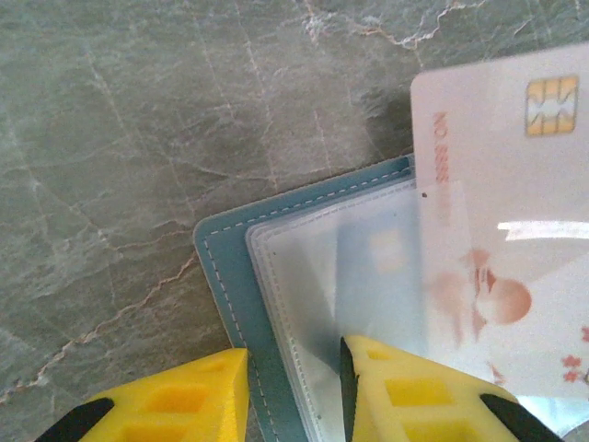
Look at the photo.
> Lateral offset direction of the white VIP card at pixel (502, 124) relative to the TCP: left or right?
I'm going with right.
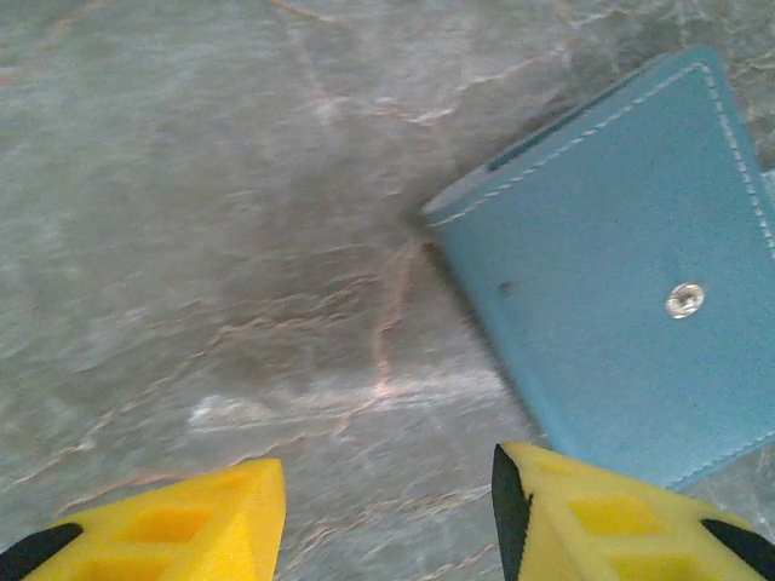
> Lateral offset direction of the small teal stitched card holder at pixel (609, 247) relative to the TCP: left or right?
I'm going with right.
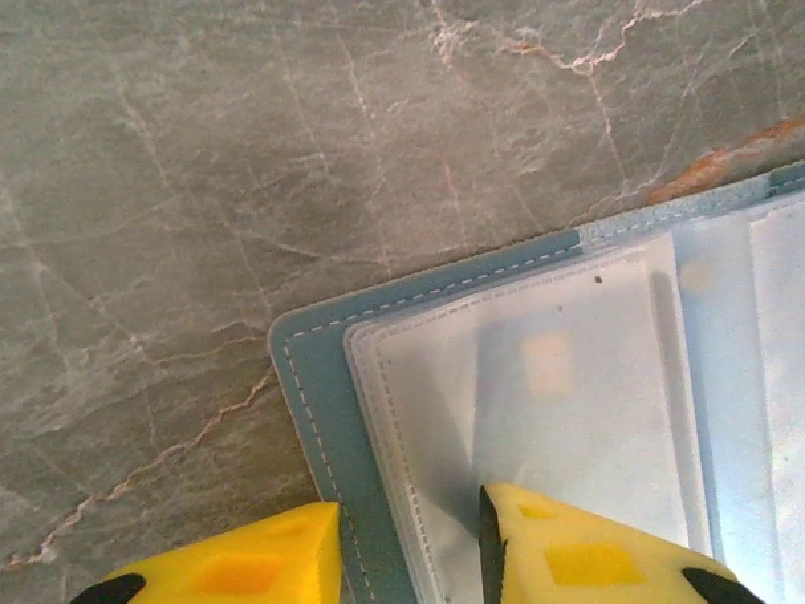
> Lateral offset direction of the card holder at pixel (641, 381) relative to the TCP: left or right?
I'm going with right.
